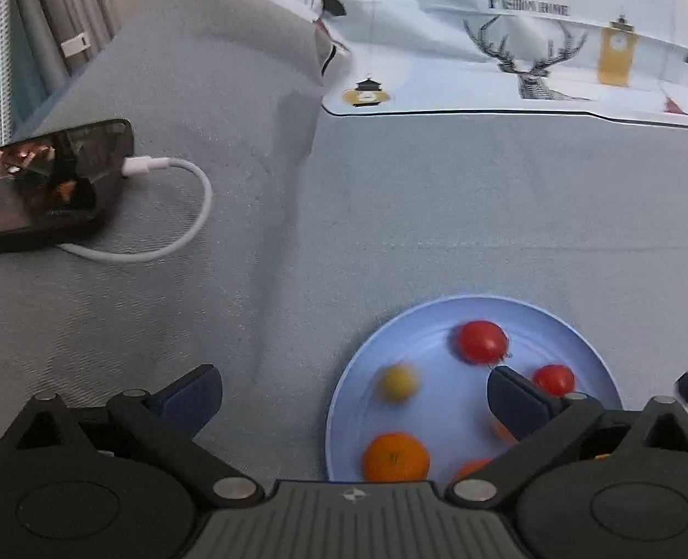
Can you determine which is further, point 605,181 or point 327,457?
point 605,181

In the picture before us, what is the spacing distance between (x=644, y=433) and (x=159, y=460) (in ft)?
0.330

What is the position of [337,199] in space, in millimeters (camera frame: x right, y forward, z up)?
(-6, 374, 73)

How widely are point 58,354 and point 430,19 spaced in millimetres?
560

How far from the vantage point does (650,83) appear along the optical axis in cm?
46.6

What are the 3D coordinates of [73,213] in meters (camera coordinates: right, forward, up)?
(-0.120, 0.151, 0.028)

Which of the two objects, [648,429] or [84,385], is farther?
[84,385]

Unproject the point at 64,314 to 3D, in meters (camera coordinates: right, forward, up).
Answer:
(-0.119, 0.145, -0.016)

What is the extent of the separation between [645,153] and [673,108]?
0.571 feet

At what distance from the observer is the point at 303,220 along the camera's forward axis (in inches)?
13.86

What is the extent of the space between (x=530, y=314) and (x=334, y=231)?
17.6 centimetres

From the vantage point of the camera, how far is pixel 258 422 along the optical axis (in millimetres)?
227

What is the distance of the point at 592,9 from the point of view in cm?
41.2

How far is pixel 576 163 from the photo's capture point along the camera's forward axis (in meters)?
0.395

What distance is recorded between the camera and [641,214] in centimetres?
35.0

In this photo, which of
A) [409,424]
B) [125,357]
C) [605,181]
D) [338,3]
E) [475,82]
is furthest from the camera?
[475,82]

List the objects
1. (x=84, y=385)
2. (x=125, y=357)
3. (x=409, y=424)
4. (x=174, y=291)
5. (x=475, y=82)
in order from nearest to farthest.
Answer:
(x=84, y=385)
(x=125, y=357)
(x=174, y=291)
(x=409, y=424)
(x=475, y=82)

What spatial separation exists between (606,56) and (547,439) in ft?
2.107

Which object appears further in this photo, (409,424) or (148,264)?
(409,424)

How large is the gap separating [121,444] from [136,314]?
104 mm

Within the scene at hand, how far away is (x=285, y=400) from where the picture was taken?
0.248 meters

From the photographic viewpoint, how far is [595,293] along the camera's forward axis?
1.003 feet

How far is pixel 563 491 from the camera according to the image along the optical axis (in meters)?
0.055
